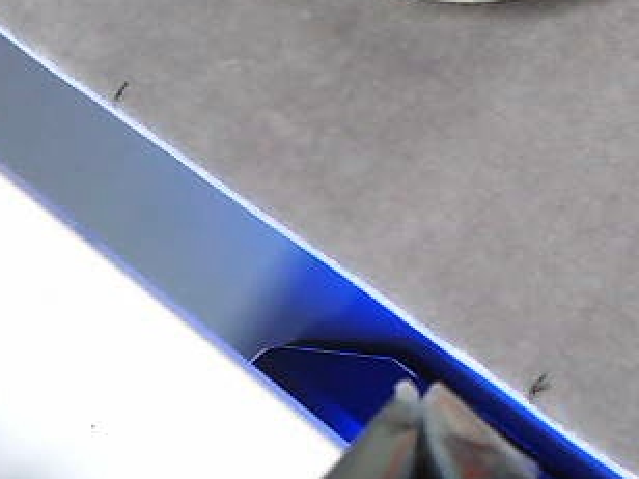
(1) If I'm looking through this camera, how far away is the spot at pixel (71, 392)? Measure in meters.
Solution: about 0.385 meters
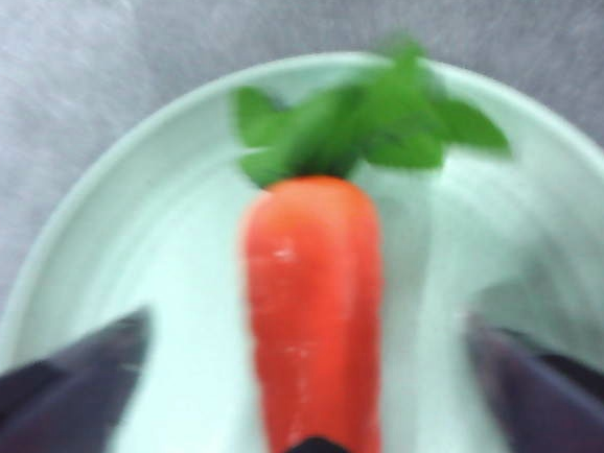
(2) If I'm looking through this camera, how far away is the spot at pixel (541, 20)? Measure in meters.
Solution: about 0.170 meters
